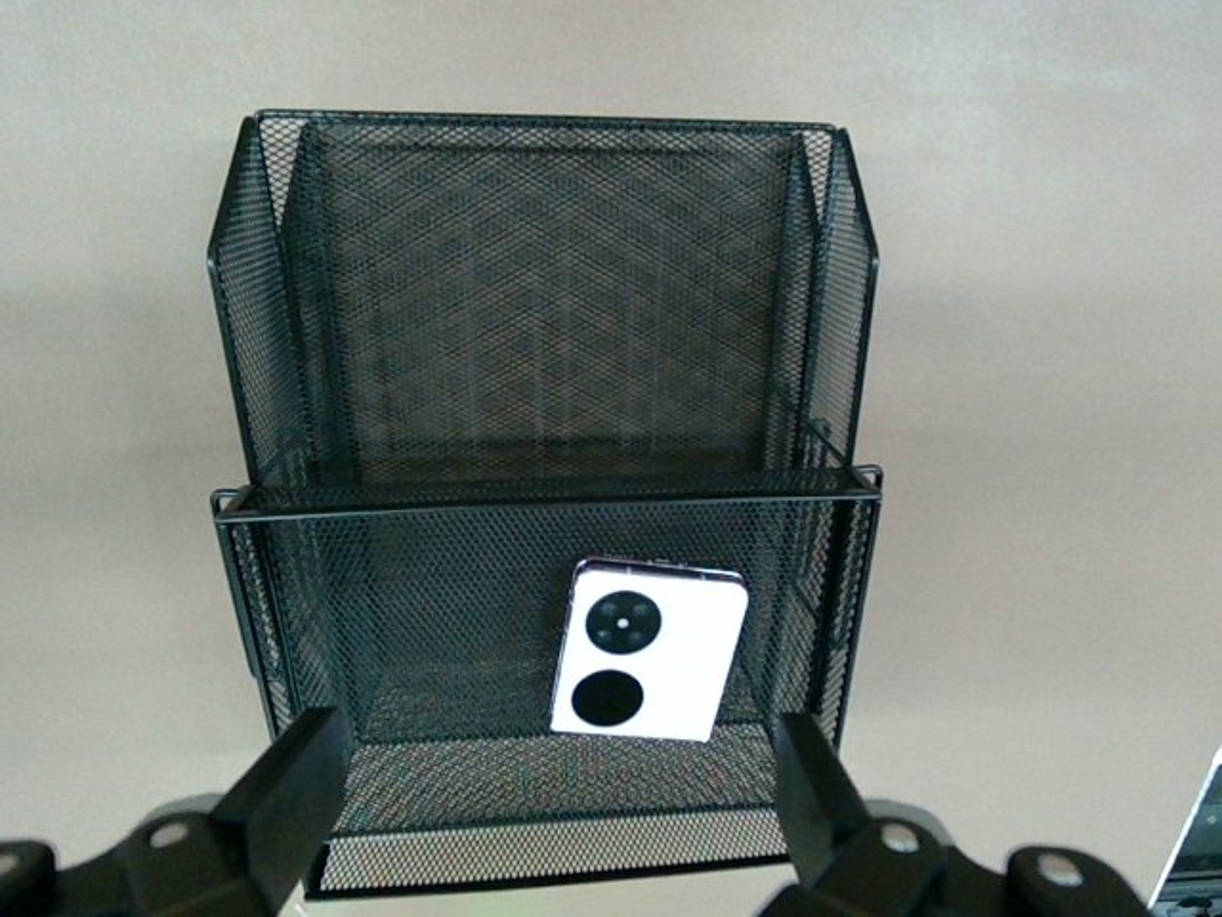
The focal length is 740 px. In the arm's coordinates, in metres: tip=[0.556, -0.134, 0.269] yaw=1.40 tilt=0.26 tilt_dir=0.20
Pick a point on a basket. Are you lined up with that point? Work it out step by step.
Basket: pixel (405, 606)
Going straight down, the gripper lands at: (551, 509)
Error right in the image ≈ -0.091 m
Error up in the image ≈ -0.126 m
Image right, in the arm's axes = (cos(yaw), sin(yaw)) = (cos(1.40), sin(1.40)) = (0.170, 0.985)
Image up, in the arm's axes = (-sin(yaw), cos(yaw)) = (-0.985, 0.170)
Move = error right * image right + error up * image up = -0.091 * (0.170, 0.985) + (-0.126) * (-0.985, 0.170) = (0.109, -0.111) m
Target = tip + move = (0.556, -0.134) + (0.109, -0.111) = (0.665, -0.245) m
Length of the move = sqrt(0.109^2 + (-0.111)^2) = 0.156 m
Lined up (within 0.02 m)? 0.156 >= 0.02, so no
